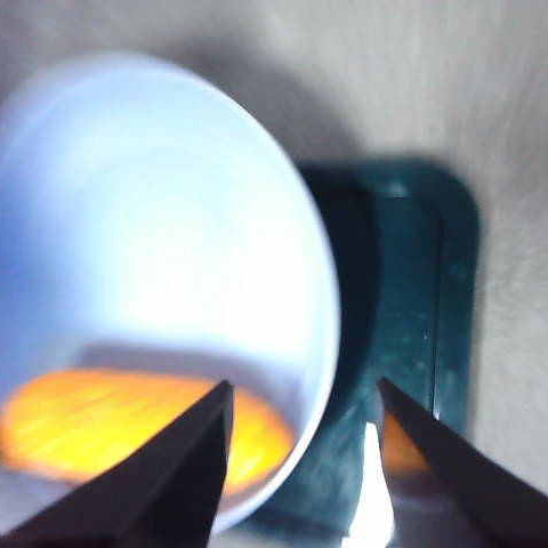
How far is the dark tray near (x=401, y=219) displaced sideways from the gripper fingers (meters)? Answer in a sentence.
The horizontal offset in the image from the tool tip to the dark tray near (x=401, y=219) is 0.037 meters right.
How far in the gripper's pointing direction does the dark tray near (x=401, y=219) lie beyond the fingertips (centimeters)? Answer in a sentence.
The forward offset of the dark tray near (x=401, y=219) from the gripper's fingertips along the approach axis is 8.4 centimeters.
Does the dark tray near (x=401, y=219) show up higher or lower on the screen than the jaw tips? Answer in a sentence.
The dark tray near (x=401, y=219) is higher in the image.
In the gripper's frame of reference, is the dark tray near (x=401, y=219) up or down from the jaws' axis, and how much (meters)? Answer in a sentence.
The up/down offset of the dark tray near (x=401, y=219) from the tool axis, in gripper coordinates, is 0.020 meters up.
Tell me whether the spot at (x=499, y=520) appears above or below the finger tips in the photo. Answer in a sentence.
In the photo, the spot at (x=499, y=520) is below the finger tips.
